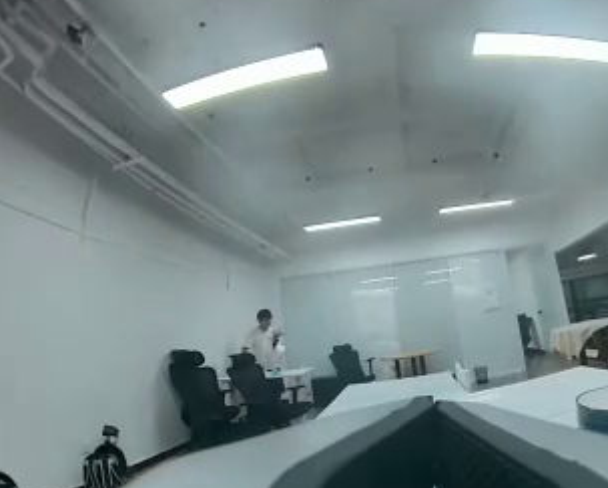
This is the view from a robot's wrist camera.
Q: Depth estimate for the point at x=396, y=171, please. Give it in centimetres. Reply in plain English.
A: The point at x=396, y=171 sits 512.0 cm from the camera.
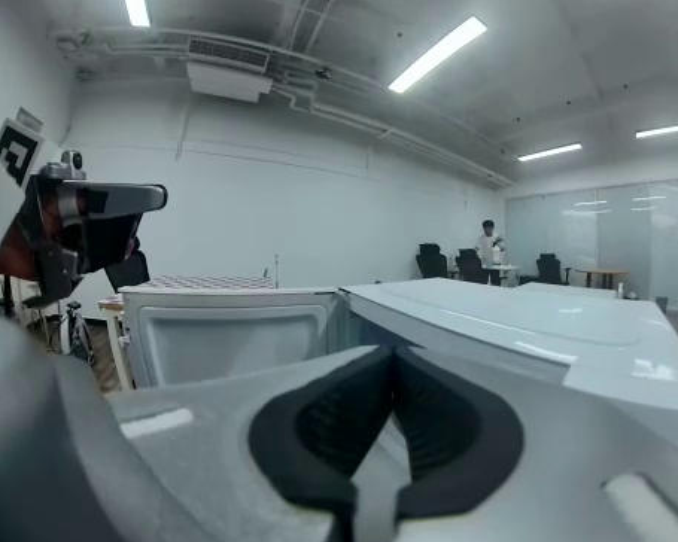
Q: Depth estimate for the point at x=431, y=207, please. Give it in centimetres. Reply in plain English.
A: The point at x=431, y=207 sits 399.6 cm from the camera.
